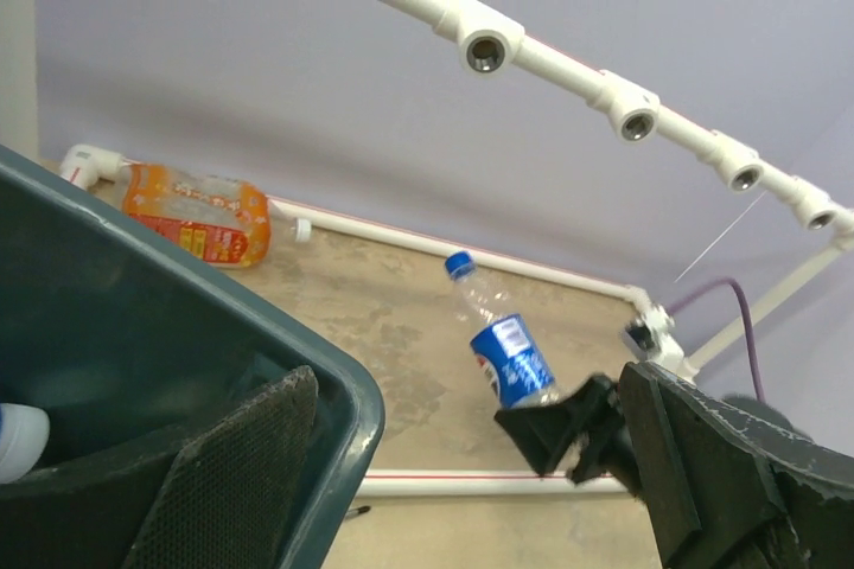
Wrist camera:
**To make 'the white cap seen at x=24, y=435 is ___ the camera than the bottle seen at x=509, y=358' false, which would you put in the blank, closer to or farther from?
A. farther from
B. closer to**
A

**Pulling the white cap seen at x=24, y=435 toward the side edge of the photo it's farthest from: left or right?
A. left
B. right**
B

**Starting your eye at the bottle seen at x=509, y=358 in the image and moving it to the white cap seen at x=24, y=435, does your gaze move right or left?
A. right
B. left**
B

**If a fog effect that thickens with distance were added to this image, which of the bottle seen at x=509, y=358 or the white cap seen at x=24, y=435 would look more washed out?
A. the white cap
B. the bottle**
B

